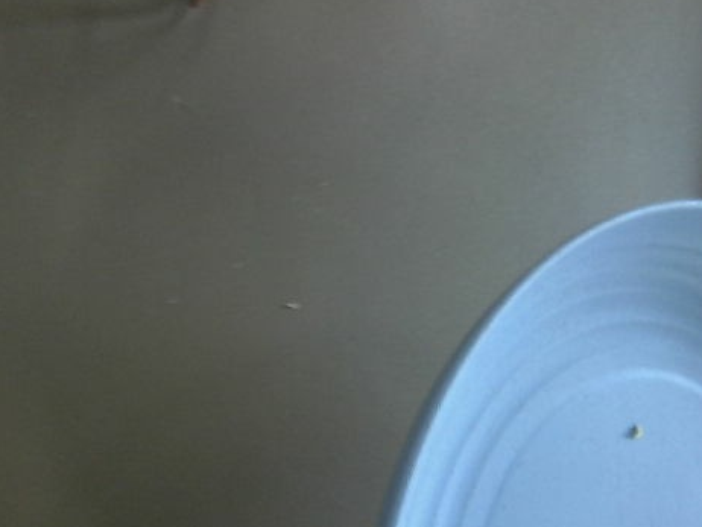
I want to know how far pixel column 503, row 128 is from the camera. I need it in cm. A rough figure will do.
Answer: 29
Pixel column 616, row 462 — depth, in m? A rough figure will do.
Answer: 0.21
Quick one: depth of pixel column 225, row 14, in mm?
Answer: 242
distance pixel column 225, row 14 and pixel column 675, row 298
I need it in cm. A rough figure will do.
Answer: 17
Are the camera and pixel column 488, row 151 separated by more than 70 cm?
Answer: no
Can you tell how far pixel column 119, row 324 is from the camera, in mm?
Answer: 218
